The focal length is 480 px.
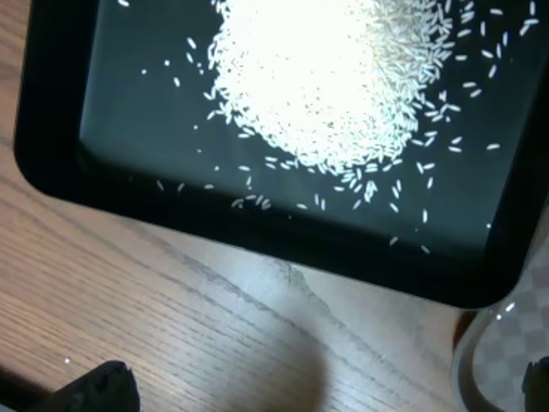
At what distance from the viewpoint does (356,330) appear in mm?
292

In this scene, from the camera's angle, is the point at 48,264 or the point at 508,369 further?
the point at 48,264

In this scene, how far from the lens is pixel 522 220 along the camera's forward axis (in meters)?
0.236

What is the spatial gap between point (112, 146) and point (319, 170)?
0.125 m

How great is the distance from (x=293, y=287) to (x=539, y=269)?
14.4cm

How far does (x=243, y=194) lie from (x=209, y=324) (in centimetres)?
8.8

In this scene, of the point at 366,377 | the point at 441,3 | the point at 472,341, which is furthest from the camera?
the point at 366,377

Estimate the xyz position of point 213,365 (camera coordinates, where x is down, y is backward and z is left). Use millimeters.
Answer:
(102, -314, 38)

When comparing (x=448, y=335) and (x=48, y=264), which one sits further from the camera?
(x=48, y=264)

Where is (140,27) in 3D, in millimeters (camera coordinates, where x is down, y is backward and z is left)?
(-101, -284, 75)

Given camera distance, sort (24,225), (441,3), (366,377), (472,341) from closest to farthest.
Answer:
(441,3), (472,341), (366,377), (24,225)

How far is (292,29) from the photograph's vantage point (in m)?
0.266

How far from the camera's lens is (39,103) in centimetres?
28.0

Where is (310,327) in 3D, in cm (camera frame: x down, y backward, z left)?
(7.5, -29.7, -2.3)

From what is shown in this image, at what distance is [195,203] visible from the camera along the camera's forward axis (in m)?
0.294

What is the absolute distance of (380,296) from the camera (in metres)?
0.285

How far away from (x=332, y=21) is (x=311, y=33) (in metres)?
0.013

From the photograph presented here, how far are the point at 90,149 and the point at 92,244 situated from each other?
6.0cm

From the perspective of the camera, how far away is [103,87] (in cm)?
29.5

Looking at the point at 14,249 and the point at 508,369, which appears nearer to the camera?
the point at 508,369

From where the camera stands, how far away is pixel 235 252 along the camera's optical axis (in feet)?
0.978

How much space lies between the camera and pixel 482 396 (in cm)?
27.9

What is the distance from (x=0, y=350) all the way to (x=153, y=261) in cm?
13.0
